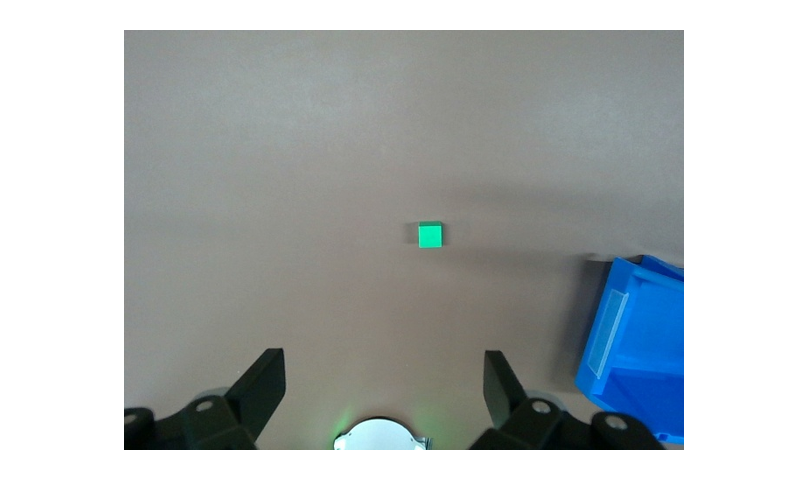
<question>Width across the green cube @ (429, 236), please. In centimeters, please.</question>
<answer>Approx. 3.6 cm.</answer>
